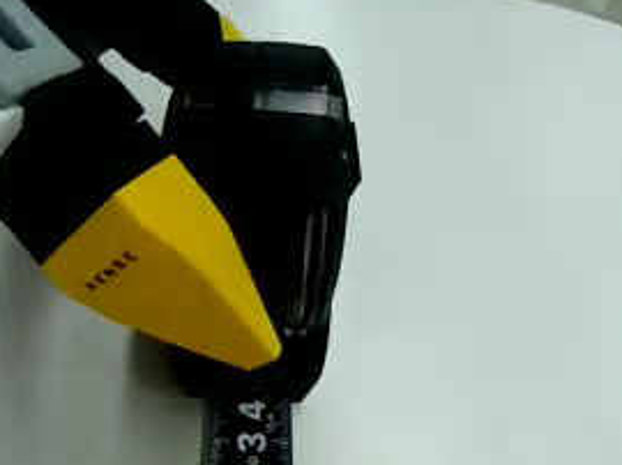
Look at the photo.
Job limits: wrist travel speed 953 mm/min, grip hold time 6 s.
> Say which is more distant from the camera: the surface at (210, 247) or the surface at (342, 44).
the surface at (342, 44)
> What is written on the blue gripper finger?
The finger is yellow, not blue, and the lettering on it looks like XENSE.
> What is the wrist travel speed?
953 mm/min
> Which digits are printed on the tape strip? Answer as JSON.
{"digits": ["3", "4"]}
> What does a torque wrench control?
How tightly a fastener is turned
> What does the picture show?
A robot gripper is at a tape measure lying on a plain surface.
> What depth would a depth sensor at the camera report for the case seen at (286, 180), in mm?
about 104 millimetres
